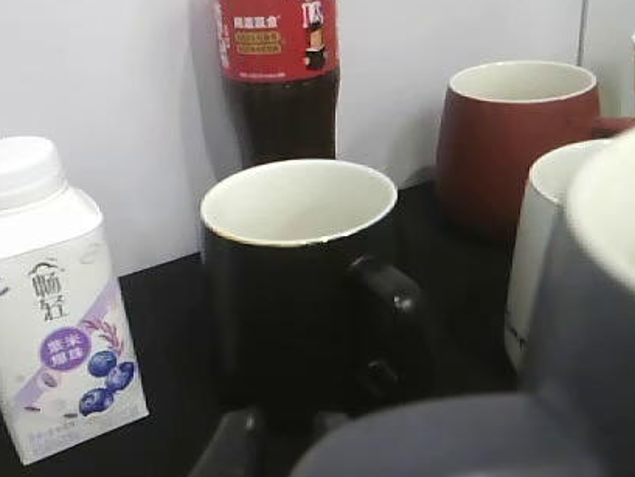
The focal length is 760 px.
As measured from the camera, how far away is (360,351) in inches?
11.52

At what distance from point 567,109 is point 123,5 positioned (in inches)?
9.30

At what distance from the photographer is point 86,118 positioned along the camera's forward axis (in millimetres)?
403

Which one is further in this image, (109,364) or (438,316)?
(438,316)

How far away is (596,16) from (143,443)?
44.8 cm

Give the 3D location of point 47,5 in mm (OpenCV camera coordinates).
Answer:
(-133, -115, 375)

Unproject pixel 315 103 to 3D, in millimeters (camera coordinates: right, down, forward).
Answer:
(-1, -68, 387)

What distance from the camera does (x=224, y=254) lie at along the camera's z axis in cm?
29.1

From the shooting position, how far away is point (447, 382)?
12.85 inches

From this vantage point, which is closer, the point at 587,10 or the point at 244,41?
the point at 244,41

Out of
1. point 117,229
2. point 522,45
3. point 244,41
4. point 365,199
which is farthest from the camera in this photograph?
point 522,45

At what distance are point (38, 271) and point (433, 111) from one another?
0.32 meters

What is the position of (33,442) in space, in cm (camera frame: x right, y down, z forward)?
(-11.3, 8.1, 29.6)

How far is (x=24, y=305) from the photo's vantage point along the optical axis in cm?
27.5

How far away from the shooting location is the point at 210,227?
0.29 metres

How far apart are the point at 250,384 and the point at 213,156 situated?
0.18m

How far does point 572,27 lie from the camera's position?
1.840ft

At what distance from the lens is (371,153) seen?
50.7 centimetres

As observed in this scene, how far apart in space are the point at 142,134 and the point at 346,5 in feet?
0.47

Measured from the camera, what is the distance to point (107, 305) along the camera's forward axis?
0.968ft

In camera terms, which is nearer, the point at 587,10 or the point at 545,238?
the point at 545,238

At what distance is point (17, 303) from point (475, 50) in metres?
0.36

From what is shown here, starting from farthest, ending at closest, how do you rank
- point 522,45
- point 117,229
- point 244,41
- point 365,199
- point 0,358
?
point 522,45, point 117,229, point 244,41, point 365,199, point 0,358
